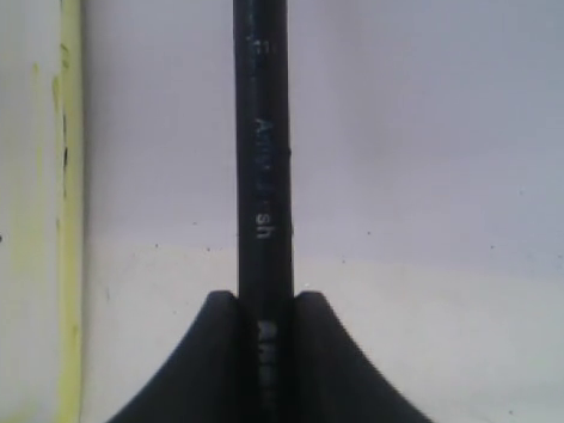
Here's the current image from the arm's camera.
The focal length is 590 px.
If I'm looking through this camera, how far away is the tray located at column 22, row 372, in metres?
0.199 metres.
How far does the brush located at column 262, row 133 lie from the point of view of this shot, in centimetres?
11.0 centimetres.
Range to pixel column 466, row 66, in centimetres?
19.2 centimetres.
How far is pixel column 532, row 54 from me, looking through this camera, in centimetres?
19.2 centimetres.
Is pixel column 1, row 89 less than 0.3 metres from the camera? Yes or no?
Yes.
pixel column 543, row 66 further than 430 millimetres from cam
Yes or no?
No.
